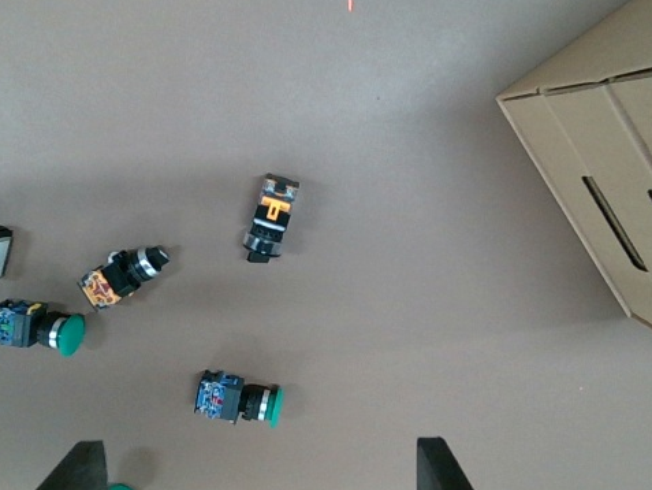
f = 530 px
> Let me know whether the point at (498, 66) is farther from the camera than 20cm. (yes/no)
Yes.
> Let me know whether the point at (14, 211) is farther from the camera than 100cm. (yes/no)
No.
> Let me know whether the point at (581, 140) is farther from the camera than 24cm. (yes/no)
Yes.
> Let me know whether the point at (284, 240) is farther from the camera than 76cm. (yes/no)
No.
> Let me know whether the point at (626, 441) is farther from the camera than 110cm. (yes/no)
No.
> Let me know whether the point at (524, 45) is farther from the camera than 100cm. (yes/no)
No.
